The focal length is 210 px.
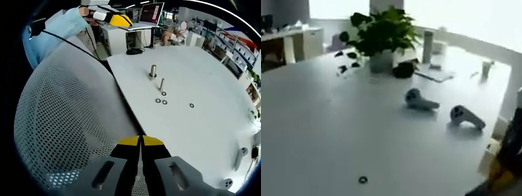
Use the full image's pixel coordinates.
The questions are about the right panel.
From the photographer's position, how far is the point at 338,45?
3301 mm

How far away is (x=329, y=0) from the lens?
11.696 ft

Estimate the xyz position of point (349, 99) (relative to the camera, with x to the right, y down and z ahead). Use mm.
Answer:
(-162, 7, 782)

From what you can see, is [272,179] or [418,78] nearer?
[272,179]

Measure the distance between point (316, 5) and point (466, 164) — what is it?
13.903 ft

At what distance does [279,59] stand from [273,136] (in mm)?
3439

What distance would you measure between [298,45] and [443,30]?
2312mm

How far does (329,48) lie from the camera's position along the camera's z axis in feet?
11.948

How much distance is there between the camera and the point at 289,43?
3.262 m

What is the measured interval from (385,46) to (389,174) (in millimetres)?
727

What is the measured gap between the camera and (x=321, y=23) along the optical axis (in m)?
3.822

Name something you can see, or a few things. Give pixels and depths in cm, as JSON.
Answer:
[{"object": "potted plant", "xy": [381, 35], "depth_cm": 101.1}, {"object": "lone washer", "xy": [363, 179], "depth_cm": 42.7}]

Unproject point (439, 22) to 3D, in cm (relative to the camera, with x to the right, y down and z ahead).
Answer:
(65.8, -99.0, 255.5)

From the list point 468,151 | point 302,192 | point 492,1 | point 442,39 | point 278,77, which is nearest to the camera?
point 302,192

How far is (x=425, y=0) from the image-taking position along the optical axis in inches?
100.95

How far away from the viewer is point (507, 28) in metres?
2.051

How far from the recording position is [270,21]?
3.156 m

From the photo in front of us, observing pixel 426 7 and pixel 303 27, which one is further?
pixel 303 27
